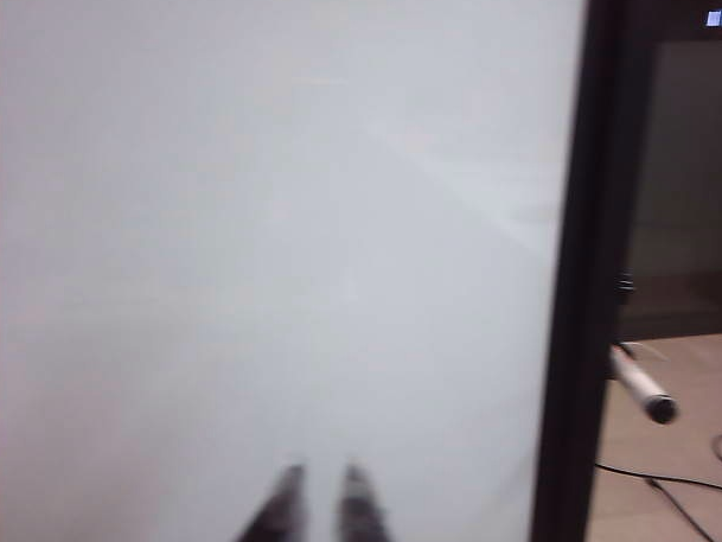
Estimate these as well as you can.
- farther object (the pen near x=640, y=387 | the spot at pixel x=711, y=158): The spot at pixel x=711, y=158.
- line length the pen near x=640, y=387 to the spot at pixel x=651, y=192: 2.24 m.
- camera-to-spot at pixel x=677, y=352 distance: 2.26 m.
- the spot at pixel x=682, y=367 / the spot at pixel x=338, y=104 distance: 2.32 m.
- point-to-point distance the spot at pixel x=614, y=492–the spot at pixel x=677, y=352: 1.03 m.
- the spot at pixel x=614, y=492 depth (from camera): 1.49 m.
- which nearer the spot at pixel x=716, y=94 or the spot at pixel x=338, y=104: The spot at pixel x=338, y=104.
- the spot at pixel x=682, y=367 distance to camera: 2.15 m.
